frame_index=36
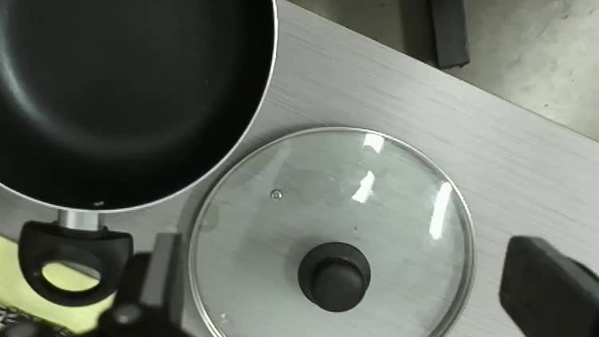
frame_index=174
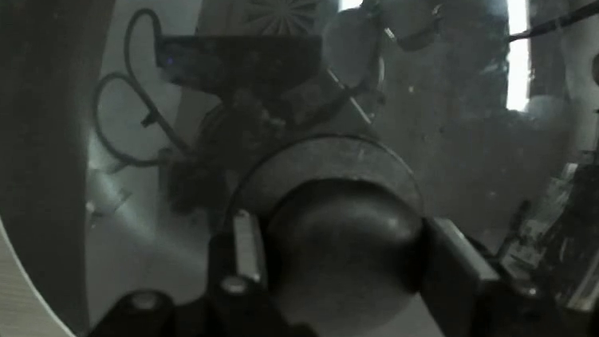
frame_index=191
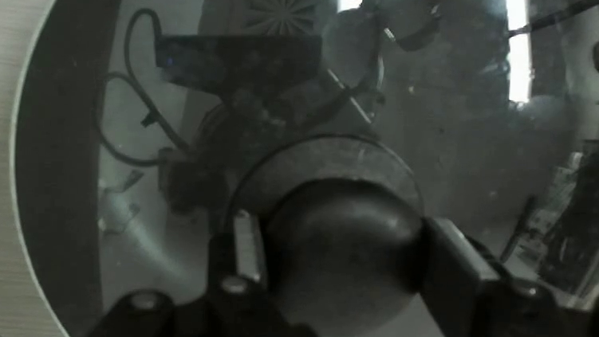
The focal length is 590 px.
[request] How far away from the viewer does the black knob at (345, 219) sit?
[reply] 153 mm
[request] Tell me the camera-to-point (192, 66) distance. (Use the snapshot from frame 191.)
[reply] 180 mm
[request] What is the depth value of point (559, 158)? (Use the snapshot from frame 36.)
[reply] 513 mm
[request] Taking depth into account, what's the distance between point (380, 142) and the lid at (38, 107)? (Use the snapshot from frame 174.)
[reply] 115 mm
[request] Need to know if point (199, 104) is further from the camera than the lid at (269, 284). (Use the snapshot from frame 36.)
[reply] nope
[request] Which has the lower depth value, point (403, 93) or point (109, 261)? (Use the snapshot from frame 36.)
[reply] point (109, 261)
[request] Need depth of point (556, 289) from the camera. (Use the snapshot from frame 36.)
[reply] 142 mm
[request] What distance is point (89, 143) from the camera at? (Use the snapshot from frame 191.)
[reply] 182 mm
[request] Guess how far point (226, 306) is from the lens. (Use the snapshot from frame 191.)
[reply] 117 mm
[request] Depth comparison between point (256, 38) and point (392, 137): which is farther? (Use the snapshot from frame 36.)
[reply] point (392, 137)
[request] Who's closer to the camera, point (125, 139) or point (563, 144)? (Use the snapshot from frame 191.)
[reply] point (125, 139)
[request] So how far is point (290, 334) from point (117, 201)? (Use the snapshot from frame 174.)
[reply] 113 mm
